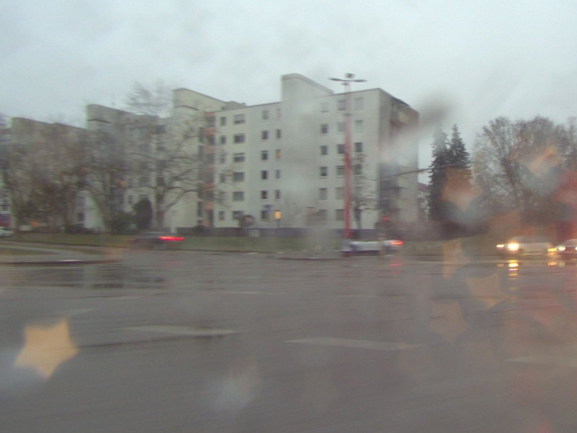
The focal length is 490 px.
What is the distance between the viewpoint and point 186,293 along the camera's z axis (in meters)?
10.9

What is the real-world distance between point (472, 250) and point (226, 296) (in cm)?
3566

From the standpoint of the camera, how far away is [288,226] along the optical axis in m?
63.9

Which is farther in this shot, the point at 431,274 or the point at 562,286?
the point at 431,274

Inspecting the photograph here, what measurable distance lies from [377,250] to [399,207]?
35.3m

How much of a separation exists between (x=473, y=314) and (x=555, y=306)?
3.33m

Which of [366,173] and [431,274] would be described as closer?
[431,274]

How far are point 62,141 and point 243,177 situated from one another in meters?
27.1

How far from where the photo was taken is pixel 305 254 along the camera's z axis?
3085cm

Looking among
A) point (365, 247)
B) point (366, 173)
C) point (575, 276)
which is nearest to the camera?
point (575, 276)

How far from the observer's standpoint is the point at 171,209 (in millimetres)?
76825

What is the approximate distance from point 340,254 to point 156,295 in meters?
25.9

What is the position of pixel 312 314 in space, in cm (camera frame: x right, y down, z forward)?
(42, 158, 829)

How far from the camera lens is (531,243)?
32.6 metres

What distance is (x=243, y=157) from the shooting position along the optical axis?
74327 mm

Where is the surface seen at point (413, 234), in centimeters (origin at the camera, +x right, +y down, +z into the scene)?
(1421, 192, 5440)

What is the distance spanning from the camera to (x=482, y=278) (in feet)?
45.8

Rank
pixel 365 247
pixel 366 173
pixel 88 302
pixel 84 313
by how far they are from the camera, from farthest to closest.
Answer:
1. pixel 366 173
2. pixel 365 247
3. pixel 88 302
4. pixel 84 313

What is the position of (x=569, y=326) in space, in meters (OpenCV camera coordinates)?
(2.97, 1.12, 4.81)

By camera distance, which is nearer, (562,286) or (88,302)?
(562,286)

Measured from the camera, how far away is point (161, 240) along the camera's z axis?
4271 centimetres

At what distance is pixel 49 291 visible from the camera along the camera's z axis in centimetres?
1131

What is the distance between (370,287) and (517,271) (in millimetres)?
7260
